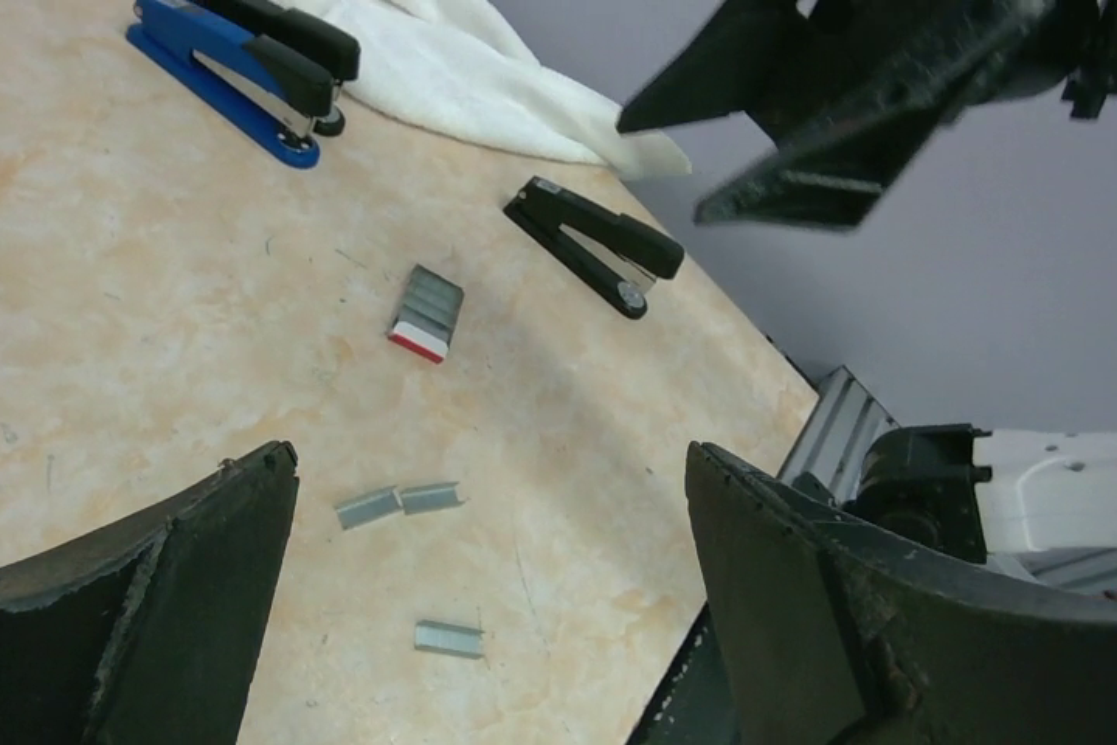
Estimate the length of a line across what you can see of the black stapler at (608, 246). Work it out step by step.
Real size ~ 13.4 cm
Edge pixels: (526, 183), (653, 281)
Apparent size = sqrt((653 - 526)**2 + (281 - 183)**2) = 160 px
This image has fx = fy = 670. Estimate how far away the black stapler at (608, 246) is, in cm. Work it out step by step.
Distance = focal length * real size / apparent size = 670 * 13.4 / 160 = 56.1 cm
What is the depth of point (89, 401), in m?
0.320
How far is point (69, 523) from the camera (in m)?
0.287
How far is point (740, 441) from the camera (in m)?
0.570
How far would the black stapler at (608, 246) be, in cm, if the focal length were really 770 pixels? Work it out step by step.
Distance = focal length * real size / apparent size = 770 * 13.4 / 160 = 64.5 cm
